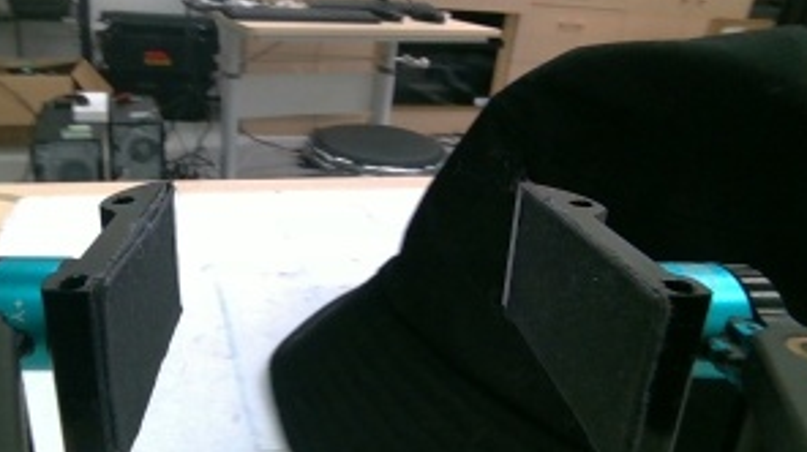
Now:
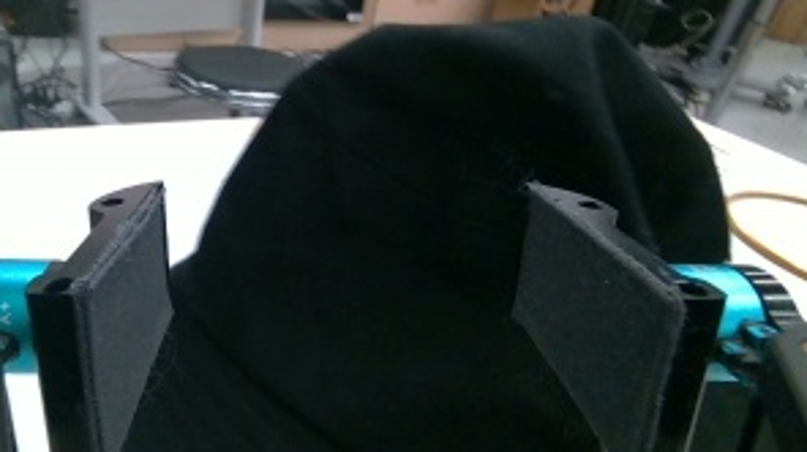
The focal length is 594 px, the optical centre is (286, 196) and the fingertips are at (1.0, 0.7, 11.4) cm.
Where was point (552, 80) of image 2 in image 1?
[770, 75]
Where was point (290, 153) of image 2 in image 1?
[491, 161]
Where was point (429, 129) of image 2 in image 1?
[633, 134]
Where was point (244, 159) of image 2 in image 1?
[447, 165]
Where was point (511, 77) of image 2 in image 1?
[722, 79]
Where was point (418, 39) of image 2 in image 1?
[621, 52]
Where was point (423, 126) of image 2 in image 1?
[627, 131]
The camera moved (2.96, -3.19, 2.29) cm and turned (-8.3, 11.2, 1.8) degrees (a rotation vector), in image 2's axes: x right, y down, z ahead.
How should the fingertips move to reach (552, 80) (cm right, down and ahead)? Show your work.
Same point in image 1: (770, 75)
Lens distortion: small
Corrected for the turn = (770, 75) rotated by (8.3, -11.2, -1.8) degrees = (611, -9)
Shift in y = -9 - 80 = -89 px
Pixels from centre = -9 - 196 = -205 px
Depth = (focal length · move down - pixels from centre · move ahead) / shift = (594 · (-3.19) - (-205) · 2.29) / (-89) = (-1894.86 - (-469.45)) / (-89) = -1425.41 / (-89) = 16.0 cm
Right of the camera = (x - centre x) · depth / focal length = (552 - 286) · 16.0 / 594 = 7.2 cm
Down from the camera = (y - centre y) · depth / focal length = (80 - 196) · 16.0 / 594 = -3.1 cm
From the fingertips = (right, down, depth) - fingertips = (7.2, -3.1, 16.0) - (1.0, 0.7, 11.4) = (6.2, -3.8, 4.6) cm
Between the fingers? no
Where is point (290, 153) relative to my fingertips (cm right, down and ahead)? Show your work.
Same point in image 1: (491, 161)
Lens distortion: small
Corrected for the turn = (491, 161) rotated by (8.3, -11.2, -1.8) degrees = (368, 72)
Shift in y = 72 - 153 = -81 px
Pixels from centre = 72 - 196 = -124 px
Depth = (focal length · move down - pixels from centre · move ahead) / shift = (594 · (-3.19) - (-124) · 2.29) / (-81) = (-1894.86 - (-283.96)) / (-81) = -1610.9 / (-81) = 19.9 cm
Right of the camera = (x - centre x) · depth / focal length = (290 - 286) · 19.9 / 594 = 0.1 cm
Down from the camera = (y - centre y) · depth / focal length = (153 - 196) · 19.9 / 594 = -1.4 cm
From the fingertips = (right, down, depth) - fingertips = (0.1, -1.4, 19.9) - (1.0, 0.7, 11.4) = (-0.9, -2.1, 8.5) cm
Between the fingers? no
